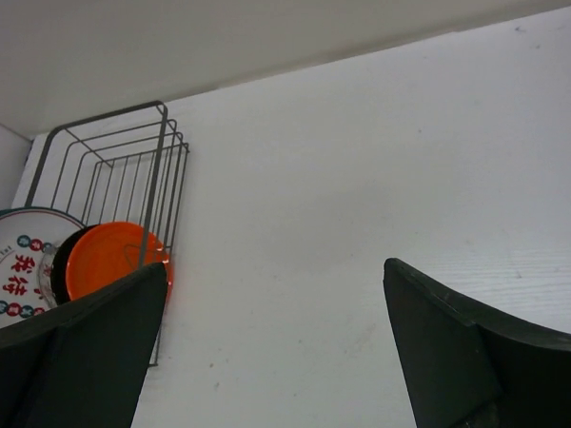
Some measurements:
Based on this photo, what's the distance between the surface at (361, 10) and the surface at (133, 281)? Round it. Don't use digits.

fifty-six centimetres

How much distance separates the camera from the surface at (68, 29)? Round it. Don't use digits.

sixty centimetres

Which is closest to the camera between the surface at (436, 358) and the surface at (251, 23)?

the surface at (436, 358)

